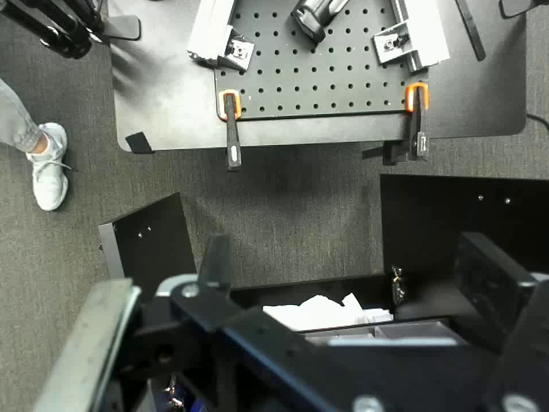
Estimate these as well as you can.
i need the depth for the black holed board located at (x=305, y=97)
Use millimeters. 626 mm
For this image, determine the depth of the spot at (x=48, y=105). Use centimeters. 129.9 cm
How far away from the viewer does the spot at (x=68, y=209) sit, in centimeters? 132.7 cm
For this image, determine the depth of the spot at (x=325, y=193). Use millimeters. 1435 mm
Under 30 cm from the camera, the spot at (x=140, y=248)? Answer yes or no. no
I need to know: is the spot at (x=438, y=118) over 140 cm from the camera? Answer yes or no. no
